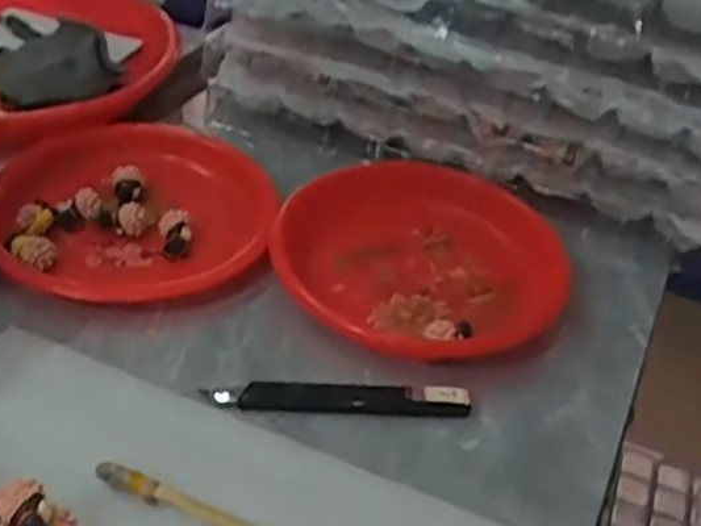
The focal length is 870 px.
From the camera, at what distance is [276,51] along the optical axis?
0.651 meters

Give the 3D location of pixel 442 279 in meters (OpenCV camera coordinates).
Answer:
(0.058, 0.010, 0.553)

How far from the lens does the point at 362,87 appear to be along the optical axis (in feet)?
2.062

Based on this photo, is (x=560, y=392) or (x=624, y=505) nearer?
(x=560, y=392)

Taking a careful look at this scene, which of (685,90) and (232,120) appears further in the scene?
(232,120)

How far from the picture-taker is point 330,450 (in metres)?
0.438

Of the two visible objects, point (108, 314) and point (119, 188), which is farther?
point (119, 188)

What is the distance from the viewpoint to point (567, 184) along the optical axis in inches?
23.92

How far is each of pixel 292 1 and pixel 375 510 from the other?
1.234ft

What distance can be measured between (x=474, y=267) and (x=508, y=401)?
11.0 centimetres

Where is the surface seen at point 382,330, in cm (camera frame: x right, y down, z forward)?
(1.8, 3.8, 49.7)

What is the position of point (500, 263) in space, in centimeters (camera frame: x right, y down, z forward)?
(9.6, 0.0, 56.1)

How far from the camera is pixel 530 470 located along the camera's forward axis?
452mm

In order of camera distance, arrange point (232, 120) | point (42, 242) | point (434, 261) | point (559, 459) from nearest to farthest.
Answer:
point (559, 459) → point (42, 242) → point (434, 261) → point (232, 120)

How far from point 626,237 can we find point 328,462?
11.43 inches

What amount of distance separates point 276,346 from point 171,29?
37.3cm

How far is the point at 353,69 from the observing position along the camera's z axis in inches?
24.54

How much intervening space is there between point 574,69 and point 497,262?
140 mm

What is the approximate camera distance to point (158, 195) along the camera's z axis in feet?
1.952

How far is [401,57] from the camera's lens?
2.011 feet

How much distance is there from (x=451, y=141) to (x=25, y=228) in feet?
0.967

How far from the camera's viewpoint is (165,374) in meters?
0.467

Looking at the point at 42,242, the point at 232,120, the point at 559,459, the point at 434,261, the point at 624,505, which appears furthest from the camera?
the point at 624,505
